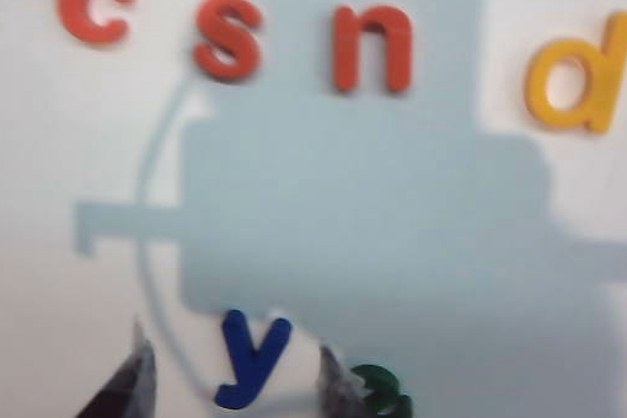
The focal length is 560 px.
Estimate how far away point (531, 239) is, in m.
0.163
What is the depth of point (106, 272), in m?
0.189
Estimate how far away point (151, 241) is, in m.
0.184
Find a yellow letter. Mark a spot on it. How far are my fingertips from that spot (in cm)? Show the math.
Where the fingertips would meet: pixel (233, 356), depth ≈ 9.6 cm
Yellow letter: pixel (605, 63), depth ≈ 14.7 cm
Ahead = object depth − fingertip depth = 14.7 − 9.6 = 5.1 cm
Right of the fingertips ≈ 9.3 cm
Down from the fingertips ≈ -5.7 cm
Distance = √(ahead² + right² + down²) = √(5.1² + 9.3² + (-5.7)²) = 12.0 cm
